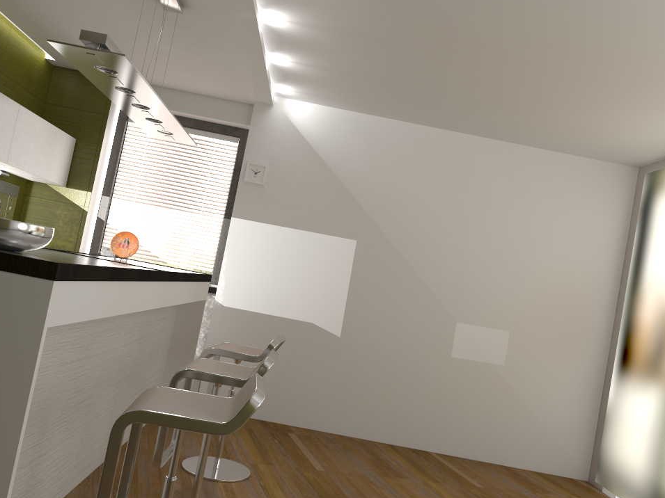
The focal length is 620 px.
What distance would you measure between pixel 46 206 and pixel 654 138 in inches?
195

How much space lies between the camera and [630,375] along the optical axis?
4.92 m

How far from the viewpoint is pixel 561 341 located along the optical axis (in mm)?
5350

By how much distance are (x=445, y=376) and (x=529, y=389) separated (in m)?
0.73

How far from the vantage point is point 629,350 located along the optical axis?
500 cm

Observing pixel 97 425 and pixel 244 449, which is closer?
pixel 97 425

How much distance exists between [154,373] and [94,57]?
2.44 meters

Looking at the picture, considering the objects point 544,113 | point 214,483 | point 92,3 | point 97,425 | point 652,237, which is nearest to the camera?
point 97,425

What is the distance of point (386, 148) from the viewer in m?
5.38

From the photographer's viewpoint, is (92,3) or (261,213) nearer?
(92,3)

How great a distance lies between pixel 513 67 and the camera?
381 cm

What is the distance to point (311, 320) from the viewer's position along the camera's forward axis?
5270 millimetres

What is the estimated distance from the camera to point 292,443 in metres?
4.67

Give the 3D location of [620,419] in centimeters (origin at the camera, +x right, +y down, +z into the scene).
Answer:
(229, 136, 495)

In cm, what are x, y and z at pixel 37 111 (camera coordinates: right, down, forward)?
(-253, -118, 528)

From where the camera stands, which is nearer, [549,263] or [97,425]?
[97,425]

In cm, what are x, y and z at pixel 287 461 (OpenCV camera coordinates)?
(-30, 144, 418)

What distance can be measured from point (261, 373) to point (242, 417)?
831 millimetres

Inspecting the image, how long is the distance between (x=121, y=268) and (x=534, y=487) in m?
3.76

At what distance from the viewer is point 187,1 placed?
139 inches

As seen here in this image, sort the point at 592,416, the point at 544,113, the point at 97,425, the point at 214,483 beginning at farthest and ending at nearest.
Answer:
the point at 592,416 > the point at 544,113 > the point at 214,483 > the point at 97,425

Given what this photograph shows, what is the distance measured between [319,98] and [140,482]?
129 inches

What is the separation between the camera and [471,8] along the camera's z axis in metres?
3.17
